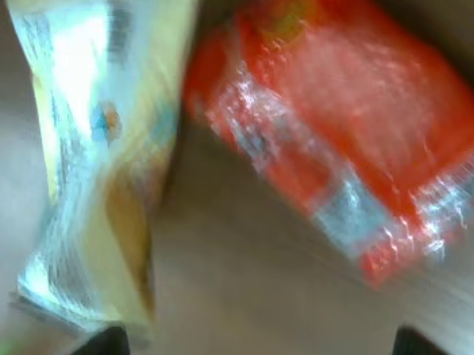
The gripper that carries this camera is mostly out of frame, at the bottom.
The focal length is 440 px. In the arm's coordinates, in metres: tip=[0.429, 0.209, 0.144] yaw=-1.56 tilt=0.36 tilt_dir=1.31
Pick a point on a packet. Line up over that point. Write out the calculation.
Packet: at (320, 89)
Spot straight below the gripper: (348, 186)
Gap right in the image ≈ -0.015 m
Gap up in the image ≈ 0.043 m
Image right, in the arm's axes = (cos(yaw), sin(yaw)) = (cos(-1.56), sin(-1.56)) = (0.011, -1.000)
Image up, in the arm's axes = (-sin(yaw), cos(yaw)) = (1.000, 0.011)
Move = gap right × image right + gap up × image up = -0.015 × (0.011, -1.000) + 0.043 × (1.000, 0.011) = (0.043, 0.015) m
Goal = tip + move = (0.429, 0.209) + (0.043, 0.015) = (0.472, 0.224) m
Length of the move = √(0.043² + 0.015²) = 0.046 m
Lined up before moving (within 0.02 m)? 0.046 ≥ 0.02, so no
